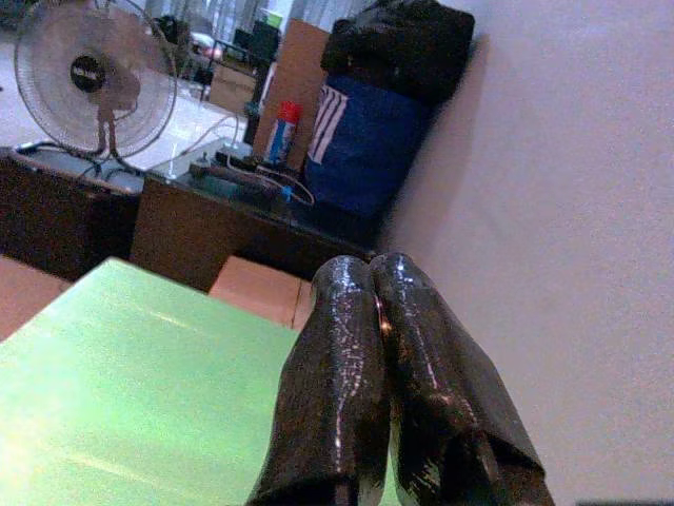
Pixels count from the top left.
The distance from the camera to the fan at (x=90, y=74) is 114.2 cm.
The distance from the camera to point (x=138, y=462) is 35.0 cm.
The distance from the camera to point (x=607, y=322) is 32.1 cm.
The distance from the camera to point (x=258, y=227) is 88.6 cm.
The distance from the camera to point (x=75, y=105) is 117.3 cm.
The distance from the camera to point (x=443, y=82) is 87.3 cm.
